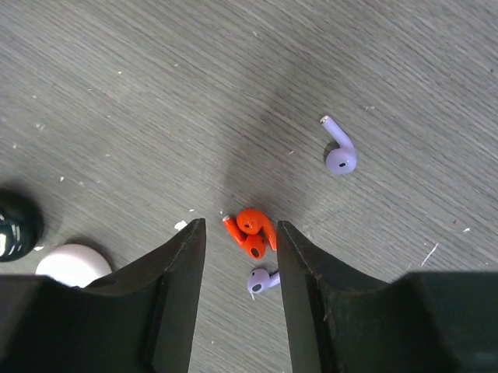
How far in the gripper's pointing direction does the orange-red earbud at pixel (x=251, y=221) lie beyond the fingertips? 1.9 centimeters.
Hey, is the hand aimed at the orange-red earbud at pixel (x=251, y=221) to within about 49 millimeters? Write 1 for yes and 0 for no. 1
